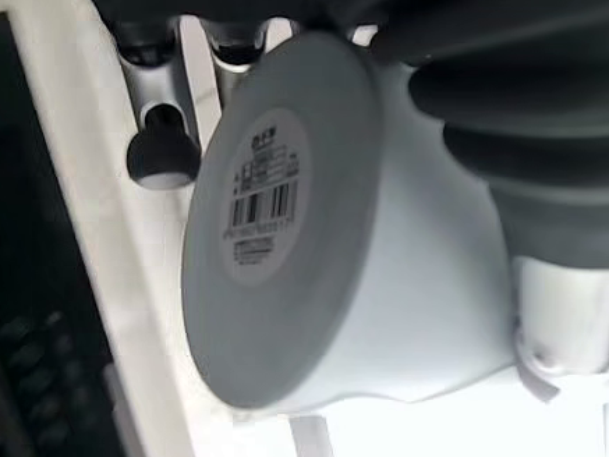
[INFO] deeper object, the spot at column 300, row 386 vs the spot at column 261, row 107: The spot at column 261, row 107.
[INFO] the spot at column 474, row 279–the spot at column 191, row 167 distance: 9.3 cm.
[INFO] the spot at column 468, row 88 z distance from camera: 5.8 cm.
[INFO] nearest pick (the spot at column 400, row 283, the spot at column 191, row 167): The spot at column 400, row 283.
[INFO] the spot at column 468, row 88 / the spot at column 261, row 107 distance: 5.0 cm.
